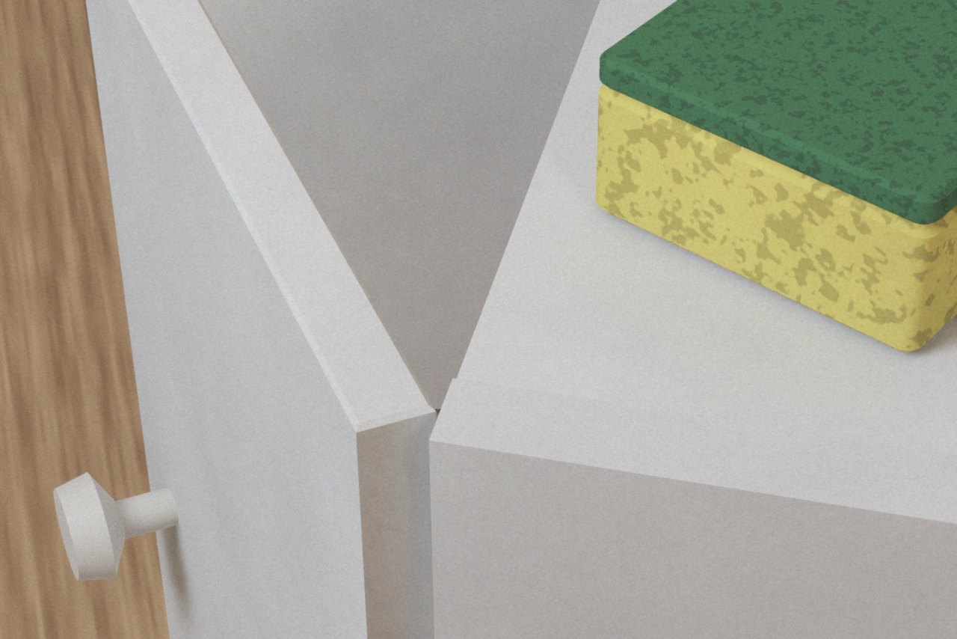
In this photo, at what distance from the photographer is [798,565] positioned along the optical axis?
1.249ft

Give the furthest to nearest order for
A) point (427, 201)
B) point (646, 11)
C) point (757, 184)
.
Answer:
point (427, 201)
point (646, 11)
point (757, 184)

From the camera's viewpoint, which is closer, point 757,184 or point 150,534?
point 757,184

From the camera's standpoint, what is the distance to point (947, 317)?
1.318 feet

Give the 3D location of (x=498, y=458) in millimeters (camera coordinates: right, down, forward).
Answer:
(3, 22, 382)

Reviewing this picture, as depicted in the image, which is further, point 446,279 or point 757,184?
point 446,279

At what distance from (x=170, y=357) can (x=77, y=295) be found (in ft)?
1.290

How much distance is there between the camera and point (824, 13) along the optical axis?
0.420m

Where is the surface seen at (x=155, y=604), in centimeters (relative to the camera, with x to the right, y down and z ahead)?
(-11.0, 9.7, 80.4)

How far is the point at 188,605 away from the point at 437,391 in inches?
10.19

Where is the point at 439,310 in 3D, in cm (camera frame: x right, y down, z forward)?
(-1.4, -0.3, 84.6)

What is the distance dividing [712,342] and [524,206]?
5.0 centimetres

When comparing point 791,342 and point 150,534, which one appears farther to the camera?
point 150,534

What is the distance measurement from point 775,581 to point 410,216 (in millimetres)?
447

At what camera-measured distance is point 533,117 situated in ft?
2.618

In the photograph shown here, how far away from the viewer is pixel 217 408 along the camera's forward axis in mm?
507

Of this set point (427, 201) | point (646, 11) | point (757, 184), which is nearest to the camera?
point (757, 184)

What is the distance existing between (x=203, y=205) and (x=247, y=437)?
0.050m

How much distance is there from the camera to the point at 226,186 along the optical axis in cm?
44.0

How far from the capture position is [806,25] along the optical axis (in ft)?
1.367

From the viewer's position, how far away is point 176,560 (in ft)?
2.049

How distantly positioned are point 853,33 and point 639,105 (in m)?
0.040

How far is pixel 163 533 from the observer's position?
2.089 feet
